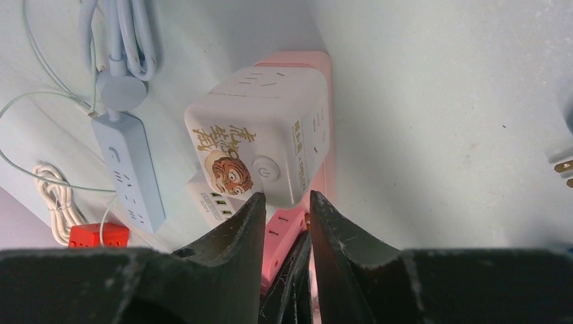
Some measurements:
Operator: In which direction, rightward or leftward from the camera, would a sideways sweep of the white plug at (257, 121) bring it into contact with the blue plastic cube socket?
Robot: leftward
Operator: With pixel x growing to the right, is the x of the blue plastic cube socket minus the x of the white plug positive or negative?
Robot: negative
Operator: In a depth image where larger numbers mean farther from the camera, which would have the larger value, the white plug or the blue plastic cube socket?
Robot: the blue plastic cube socket
